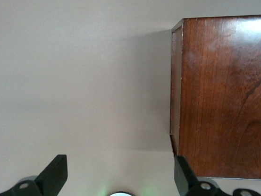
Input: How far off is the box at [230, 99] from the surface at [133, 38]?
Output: Around 32.9 centimeters.
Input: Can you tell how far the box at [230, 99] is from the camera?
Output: The camera is 36.3 centimeters from the box at [230, 99].
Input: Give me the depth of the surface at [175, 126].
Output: Estimated at 48.4 centimeters.
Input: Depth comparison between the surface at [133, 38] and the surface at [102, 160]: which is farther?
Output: The farther one is the surface at [102, 160].
